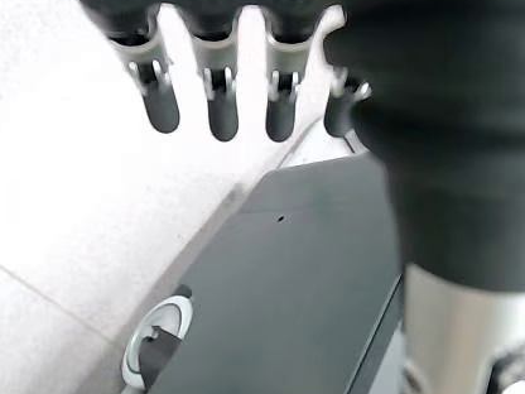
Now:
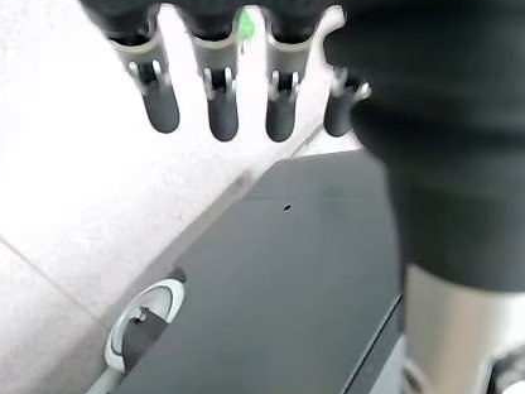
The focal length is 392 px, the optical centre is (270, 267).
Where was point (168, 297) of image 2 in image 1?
[177, 313]
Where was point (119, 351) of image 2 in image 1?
[136, 370]
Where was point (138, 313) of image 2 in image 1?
[150, 332]
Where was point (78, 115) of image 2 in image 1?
[74, 151]
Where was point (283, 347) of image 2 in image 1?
[290, 351]
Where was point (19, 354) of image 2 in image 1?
[41, 382]
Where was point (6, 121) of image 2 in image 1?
[8, 165]
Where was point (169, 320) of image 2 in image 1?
[181, 335]
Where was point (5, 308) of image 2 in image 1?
[24, 341]
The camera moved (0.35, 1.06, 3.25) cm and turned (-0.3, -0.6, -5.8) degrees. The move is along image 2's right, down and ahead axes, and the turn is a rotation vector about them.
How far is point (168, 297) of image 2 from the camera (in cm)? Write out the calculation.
In image 1: (177, 313)
Lens distortion: small
With the camera's turn undone = (177, 313) rotated by (0.3, 0.6, 5.8) degrees = (177, 301)
Shift in x = 177 - 168 = 9 px, too small to triangulate
Depth ~ 53.2 cm
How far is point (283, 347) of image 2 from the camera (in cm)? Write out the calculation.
In image 1: (290, 351)
Lens distortion: small
With the camera's turn undone = (290, 351) rotated by (0.3, 0.6, 5.8) degrees = (286, 351)
Shift in y = 351 - 347 = 4 px, too small to triangulate
Depth ~ 34.8 cm
